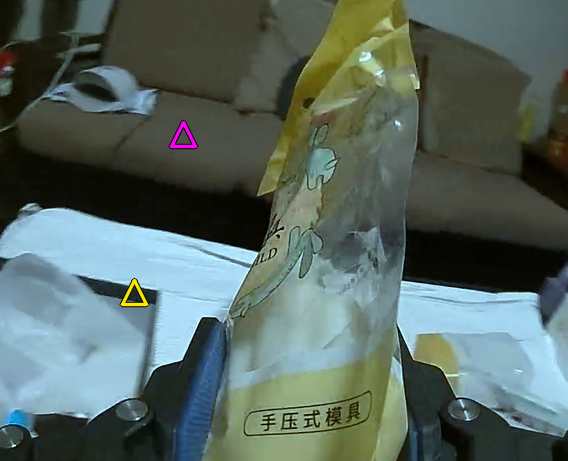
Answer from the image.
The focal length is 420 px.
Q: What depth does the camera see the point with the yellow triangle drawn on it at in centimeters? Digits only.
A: 33
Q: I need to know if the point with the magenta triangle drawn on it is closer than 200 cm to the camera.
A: Yes
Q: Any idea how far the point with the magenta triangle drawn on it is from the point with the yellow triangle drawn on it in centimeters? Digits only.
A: 82
